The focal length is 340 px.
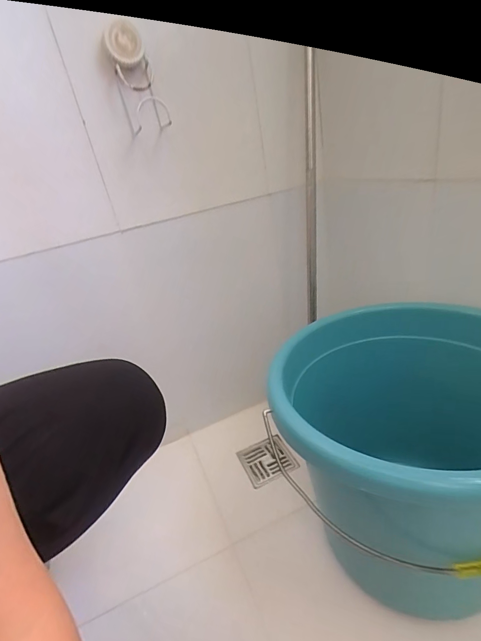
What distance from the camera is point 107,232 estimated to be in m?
0.595

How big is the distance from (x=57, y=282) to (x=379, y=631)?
28.47 inches

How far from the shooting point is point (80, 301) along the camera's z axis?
63.8cm

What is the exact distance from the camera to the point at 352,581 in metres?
0.493

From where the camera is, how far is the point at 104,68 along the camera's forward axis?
0.518 metres

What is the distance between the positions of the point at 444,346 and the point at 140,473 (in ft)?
2.120

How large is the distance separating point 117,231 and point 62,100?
0.663ft

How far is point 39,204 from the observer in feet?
1.716

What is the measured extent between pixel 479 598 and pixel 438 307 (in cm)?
37.2

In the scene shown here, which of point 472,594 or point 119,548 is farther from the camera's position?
point 119,548

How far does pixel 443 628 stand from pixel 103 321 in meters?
0.687

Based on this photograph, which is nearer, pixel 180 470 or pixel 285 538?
pixel 285 538

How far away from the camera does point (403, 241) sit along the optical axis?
0.756m

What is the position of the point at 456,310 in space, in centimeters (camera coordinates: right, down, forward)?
(30.9, -1.4, 48.5)

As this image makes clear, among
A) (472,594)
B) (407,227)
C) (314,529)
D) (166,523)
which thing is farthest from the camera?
(407,227)

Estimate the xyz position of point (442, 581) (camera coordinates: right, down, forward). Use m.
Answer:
(0.262, 0.338, 0.441)

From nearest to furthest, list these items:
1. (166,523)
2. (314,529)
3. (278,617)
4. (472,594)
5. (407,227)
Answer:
(472,594) < (278,617) < (314,529) < (166,523) < (407,227)

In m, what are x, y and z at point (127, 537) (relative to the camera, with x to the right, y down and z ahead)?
(-0.204, 0.392, 0.613)

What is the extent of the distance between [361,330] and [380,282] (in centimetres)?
42.4

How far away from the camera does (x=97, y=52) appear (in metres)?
0.509

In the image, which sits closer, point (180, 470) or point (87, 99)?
point (87, 99)

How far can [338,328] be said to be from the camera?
0.552 meters

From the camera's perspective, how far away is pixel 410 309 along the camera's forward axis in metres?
0.528
